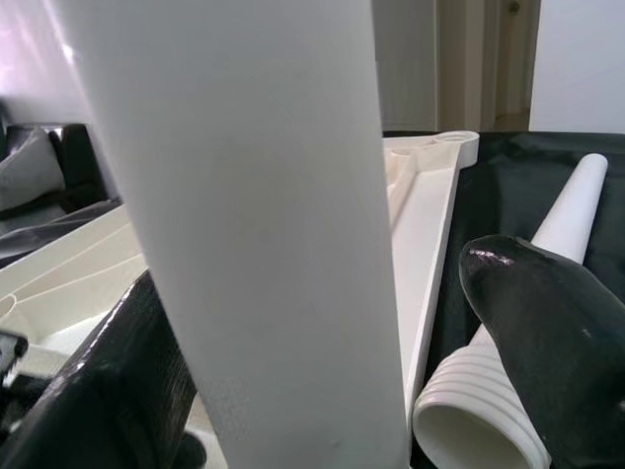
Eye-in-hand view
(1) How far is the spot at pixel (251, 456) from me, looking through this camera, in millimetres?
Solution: About 68 millimetres.
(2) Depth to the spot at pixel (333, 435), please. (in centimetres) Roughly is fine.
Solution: I'd say 7 centimetres.
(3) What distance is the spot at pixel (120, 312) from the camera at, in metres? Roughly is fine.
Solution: That's 0.06 metres.
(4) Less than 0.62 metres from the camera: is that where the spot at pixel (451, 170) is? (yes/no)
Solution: yes
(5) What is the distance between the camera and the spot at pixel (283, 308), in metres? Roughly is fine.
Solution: The spot at pixel (283, 308) sits about 0.06 metres away.
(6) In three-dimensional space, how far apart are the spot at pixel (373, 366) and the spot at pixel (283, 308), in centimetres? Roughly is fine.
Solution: Best guess: 2 centimetres.
